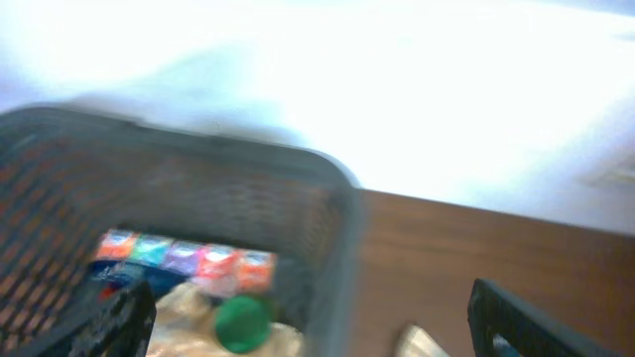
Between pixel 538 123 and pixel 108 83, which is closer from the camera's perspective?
pixel 538 123

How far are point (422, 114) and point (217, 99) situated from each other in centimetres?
31.8

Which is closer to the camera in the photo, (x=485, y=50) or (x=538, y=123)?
(x=485, y=50)

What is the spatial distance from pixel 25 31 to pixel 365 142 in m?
0.540

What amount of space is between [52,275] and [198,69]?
1.186ft

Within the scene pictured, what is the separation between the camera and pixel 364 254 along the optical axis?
57.9 cm

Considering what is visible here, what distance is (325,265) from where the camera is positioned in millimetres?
343

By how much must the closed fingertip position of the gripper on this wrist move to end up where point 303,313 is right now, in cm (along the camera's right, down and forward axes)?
(-1.8, 17.7, 40.4)

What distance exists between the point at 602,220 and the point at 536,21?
0.467 metres

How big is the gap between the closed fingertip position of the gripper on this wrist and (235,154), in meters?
0.287

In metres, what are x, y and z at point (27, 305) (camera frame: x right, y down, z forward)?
(-0.383, 0.172, 0.426)

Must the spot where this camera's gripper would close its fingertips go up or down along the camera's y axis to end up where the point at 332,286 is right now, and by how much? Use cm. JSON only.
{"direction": "down", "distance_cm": 6.4}

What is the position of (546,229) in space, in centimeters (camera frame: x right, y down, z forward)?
(44.8, 10.1, 61.7)

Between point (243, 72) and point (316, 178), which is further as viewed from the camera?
point (243, 72)

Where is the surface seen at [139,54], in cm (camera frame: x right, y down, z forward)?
(-25.7, -18.1, 46.8)

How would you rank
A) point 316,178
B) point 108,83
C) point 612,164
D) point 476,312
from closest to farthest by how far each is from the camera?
point 476,312 < point 316,178 < point 612,164 < point 108,83

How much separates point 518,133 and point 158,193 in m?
0.531

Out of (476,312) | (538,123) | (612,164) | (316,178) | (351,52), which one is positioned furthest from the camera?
(612,164)

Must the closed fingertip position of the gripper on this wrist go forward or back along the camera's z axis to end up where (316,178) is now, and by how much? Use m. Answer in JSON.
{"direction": "forward", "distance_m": 0.260}

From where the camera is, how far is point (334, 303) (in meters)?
0.274

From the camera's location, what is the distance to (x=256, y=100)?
19.83 inches

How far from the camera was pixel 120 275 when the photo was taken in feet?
1.532

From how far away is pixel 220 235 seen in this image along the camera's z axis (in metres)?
0.536

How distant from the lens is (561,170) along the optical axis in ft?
1.646

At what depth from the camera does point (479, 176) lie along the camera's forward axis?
0.553 metres

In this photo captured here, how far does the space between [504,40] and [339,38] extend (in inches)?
7.27

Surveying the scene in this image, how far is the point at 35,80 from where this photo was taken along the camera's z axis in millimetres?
563
